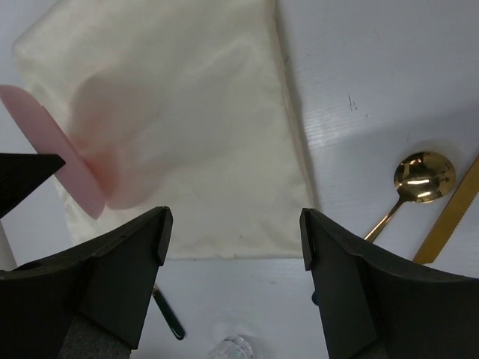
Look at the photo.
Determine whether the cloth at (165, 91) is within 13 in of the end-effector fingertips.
yep

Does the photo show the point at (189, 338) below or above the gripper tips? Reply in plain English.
The point at (189, 338) appears below the gripper tips in the photo.

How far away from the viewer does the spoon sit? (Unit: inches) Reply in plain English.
8.9 in from the camera.

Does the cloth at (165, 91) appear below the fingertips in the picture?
Nope.

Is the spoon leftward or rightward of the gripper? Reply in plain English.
Confirmed: right.

